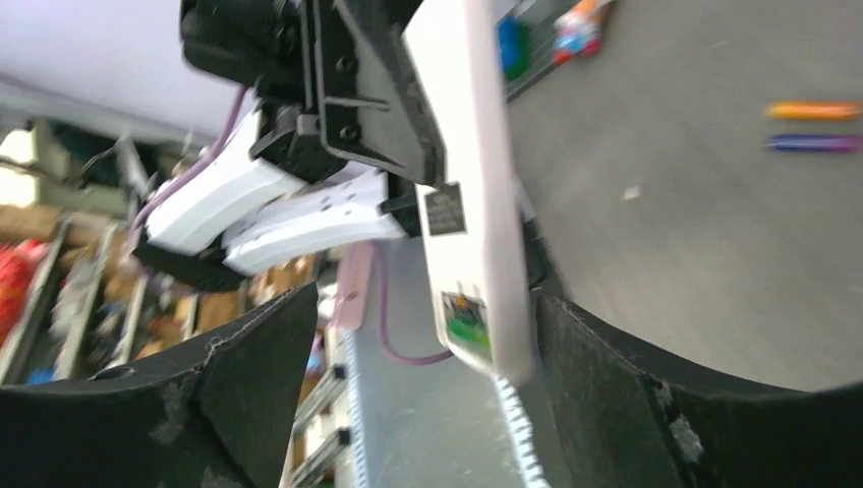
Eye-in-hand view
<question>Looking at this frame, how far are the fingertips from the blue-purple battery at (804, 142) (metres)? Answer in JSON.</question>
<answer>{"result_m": 0.273}</answer>
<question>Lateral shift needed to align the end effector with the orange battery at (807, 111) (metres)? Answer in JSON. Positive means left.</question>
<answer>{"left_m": -0.234}</answer>
